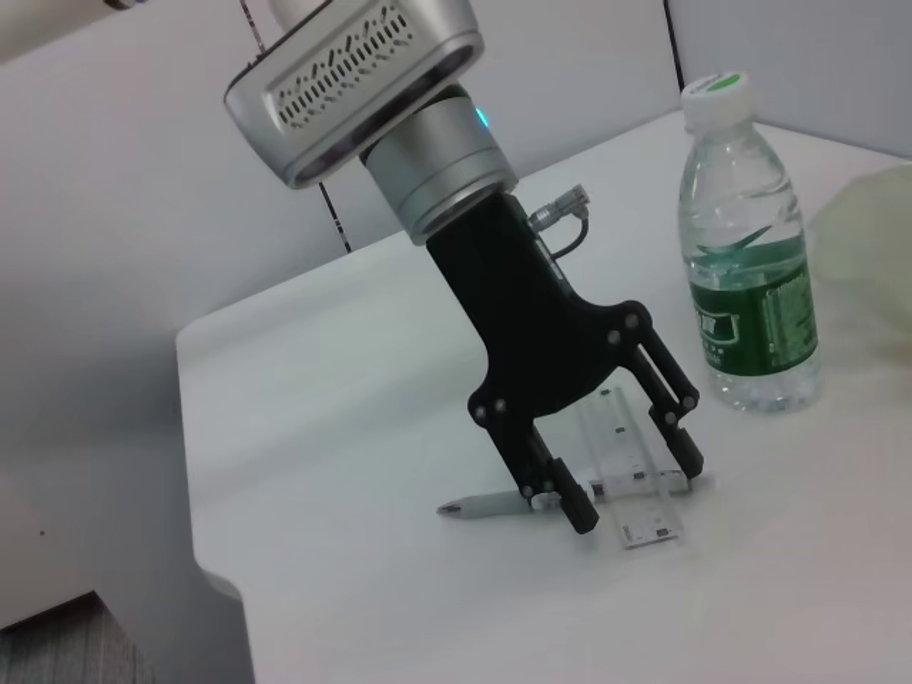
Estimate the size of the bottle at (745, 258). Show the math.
True span ≈ 18.0 cm
Opposite edges: (719, 74), (767, 412)
Span in the image = √((767 − 719)² + (412 − 74)²) = 341 px
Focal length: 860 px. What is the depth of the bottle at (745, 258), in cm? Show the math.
Distance from the camera = focal length × true span / span in the image = 860 × 18.0 / 341 = 45.4 cm
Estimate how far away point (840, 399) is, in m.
0.465
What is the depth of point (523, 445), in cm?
39.1
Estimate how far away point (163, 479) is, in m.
0.891
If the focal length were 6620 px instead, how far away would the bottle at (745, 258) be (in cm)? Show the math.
Distance from the camera = focal length × true span / span in the image = 6620 × 18.0 / 341 = 349.4 cm
